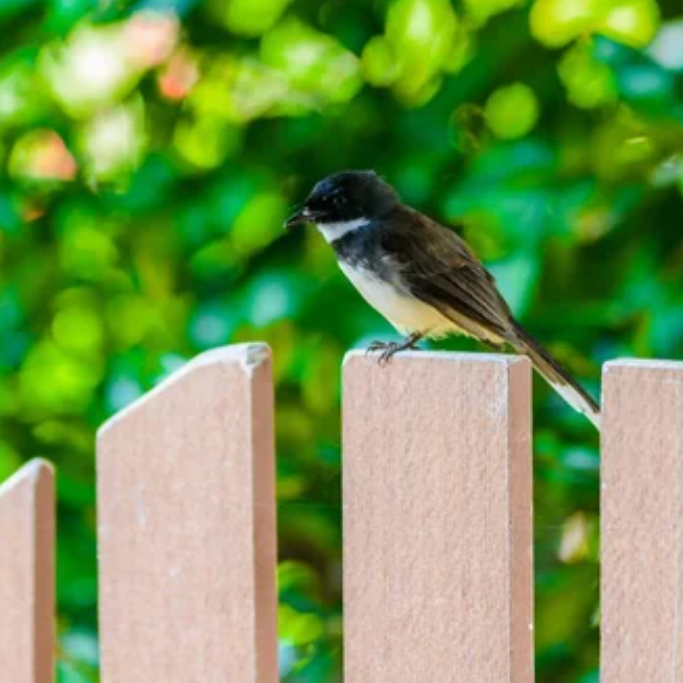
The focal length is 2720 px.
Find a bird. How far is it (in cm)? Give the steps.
Location: (422, 274)
Endpoints: (314, 191), (598, 416)
Apparent size = √((598 − 314)² + (416 − 191)²) = 362 px
Actual size ≈ 15.5 cm
Depth = focal length × actual size ÷ apparent size = 2720 × 15.5 ÷ 362 = 116.5 cm
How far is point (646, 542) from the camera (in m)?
0.737
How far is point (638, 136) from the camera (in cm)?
95.6
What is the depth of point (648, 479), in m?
0.736
